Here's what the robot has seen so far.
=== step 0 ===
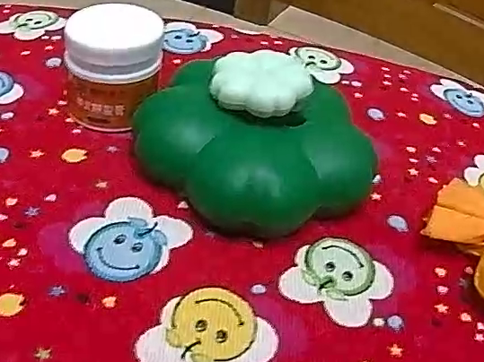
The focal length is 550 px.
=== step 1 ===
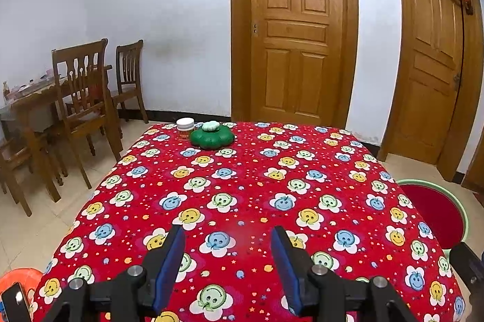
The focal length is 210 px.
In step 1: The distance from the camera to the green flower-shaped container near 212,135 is 43 cm.
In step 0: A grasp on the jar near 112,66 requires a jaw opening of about 4 cm.
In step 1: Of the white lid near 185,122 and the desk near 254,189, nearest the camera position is the desk.
